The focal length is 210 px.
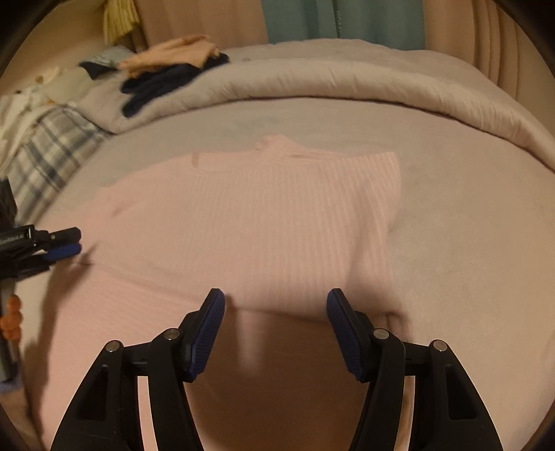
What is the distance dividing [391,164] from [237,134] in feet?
0.65

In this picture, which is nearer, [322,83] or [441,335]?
[441,335]

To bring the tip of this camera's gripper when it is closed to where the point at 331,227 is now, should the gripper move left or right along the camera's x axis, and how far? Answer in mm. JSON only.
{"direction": "right", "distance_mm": 34}

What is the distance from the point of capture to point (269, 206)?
0.516ft

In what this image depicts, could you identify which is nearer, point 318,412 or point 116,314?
point 318,412

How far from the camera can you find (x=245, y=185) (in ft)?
0.59

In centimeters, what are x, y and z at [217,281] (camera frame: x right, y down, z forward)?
(-3.7, 2.7, 12.9)

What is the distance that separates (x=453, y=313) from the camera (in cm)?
8.6

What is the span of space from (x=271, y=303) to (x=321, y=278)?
0.102 ft

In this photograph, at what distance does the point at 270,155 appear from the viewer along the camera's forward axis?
0.20 m

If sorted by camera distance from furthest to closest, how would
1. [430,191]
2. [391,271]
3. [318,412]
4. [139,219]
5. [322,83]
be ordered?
[322,83] → [139,219] → [430,191] → [391,271] → [318,412]

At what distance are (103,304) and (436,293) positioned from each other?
0.24 metres

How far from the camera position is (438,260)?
0.11 meters

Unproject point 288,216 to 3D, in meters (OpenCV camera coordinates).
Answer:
(0.008, -0.014, 0.147)

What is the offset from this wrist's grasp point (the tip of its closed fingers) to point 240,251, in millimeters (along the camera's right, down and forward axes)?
(-25, -27, 9)

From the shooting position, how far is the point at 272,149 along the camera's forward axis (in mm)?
208

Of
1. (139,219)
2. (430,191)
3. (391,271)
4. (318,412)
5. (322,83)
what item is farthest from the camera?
(322,83)

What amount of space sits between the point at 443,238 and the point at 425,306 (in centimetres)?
5.5

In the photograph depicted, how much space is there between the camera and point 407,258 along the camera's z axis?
0.372ft

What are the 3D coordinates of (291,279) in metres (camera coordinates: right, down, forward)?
(0.008, 0.024, 0.120)

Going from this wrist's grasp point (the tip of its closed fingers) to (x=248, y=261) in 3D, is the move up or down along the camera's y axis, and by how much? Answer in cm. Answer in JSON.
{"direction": "up", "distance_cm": 2.2}

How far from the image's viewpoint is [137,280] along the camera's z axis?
0.459 ft

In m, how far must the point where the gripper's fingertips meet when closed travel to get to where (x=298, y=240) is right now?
0.04

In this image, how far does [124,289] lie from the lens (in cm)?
13.7

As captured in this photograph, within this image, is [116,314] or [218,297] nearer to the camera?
[218,297]

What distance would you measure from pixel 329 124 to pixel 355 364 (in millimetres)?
249

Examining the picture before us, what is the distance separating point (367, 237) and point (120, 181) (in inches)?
13.25
